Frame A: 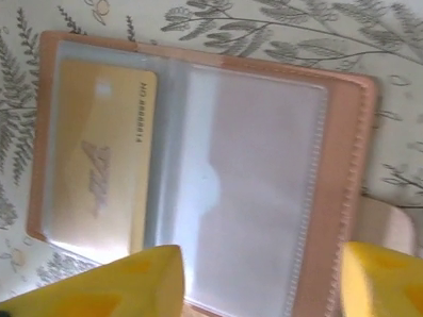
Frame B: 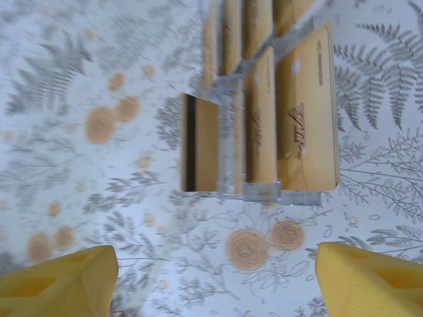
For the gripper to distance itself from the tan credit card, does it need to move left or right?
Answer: Left.
